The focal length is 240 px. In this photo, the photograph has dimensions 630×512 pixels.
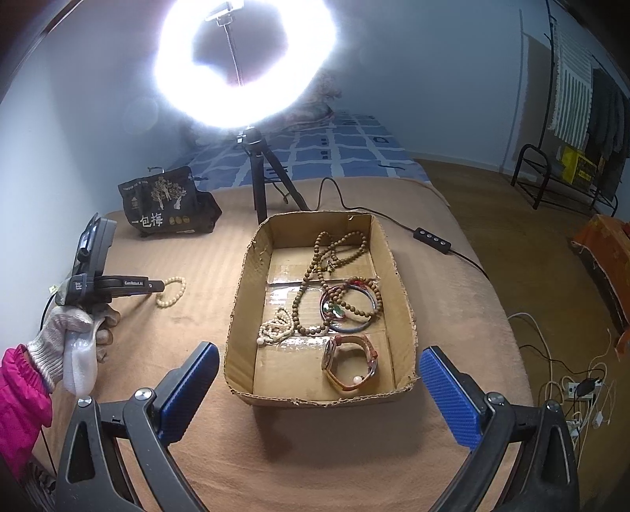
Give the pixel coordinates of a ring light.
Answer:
(245, 58)

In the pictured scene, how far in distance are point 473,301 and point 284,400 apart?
293 millimetres

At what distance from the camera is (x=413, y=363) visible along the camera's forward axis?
0.628ft

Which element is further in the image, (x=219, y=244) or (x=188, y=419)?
(x=219, y=244)

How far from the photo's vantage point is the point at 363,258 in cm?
36.4

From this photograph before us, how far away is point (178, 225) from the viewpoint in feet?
1.411

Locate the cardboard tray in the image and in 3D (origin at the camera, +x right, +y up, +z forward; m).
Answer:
(245, 275), at (-0.086, -0.002, 0.283)

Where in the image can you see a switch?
(430,236)

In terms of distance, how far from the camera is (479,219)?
102.2 centimetres

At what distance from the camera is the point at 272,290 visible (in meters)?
0.332

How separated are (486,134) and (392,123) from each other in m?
0.775

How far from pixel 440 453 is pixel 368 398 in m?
0.124

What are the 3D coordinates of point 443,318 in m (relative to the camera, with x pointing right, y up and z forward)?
(0.168, -0.060, 0.289)

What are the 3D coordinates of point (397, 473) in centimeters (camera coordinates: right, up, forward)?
(8.0, -19.8, 16.9)

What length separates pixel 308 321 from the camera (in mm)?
296

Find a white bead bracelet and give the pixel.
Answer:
(275,326)

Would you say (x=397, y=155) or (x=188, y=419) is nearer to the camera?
(x=188, y=419)

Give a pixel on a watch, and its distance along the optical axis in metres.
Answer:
[351,362], 0.253 metres

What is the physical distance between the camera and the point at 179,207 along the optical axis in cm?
40.8

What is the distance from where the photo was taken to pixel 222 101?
27.6cm

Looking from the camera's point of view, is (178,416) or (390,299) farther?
(390,299)

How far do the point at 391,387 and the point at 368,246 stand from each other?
22.3cm
